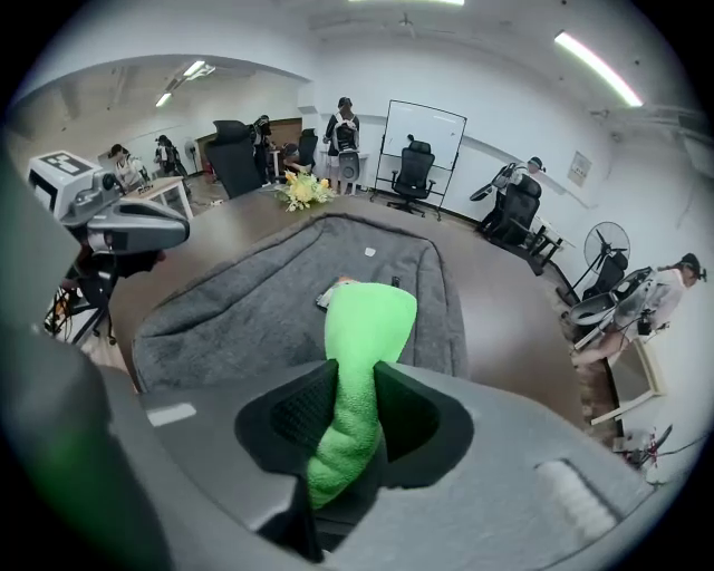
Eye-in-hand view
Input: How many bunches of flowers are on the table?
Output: Just one.
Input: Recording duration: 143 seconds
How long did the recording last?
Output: The recording lasted 143 seconds.
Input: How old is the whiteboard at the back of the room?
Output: I can't tell the whiteboard's age from the photo.
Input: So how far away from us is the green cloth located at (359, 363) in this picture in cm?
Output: 9.5
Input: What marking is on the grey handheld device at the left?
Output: A black and white square marker.
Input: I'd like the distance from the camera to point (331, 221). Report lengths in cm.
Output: 35.5
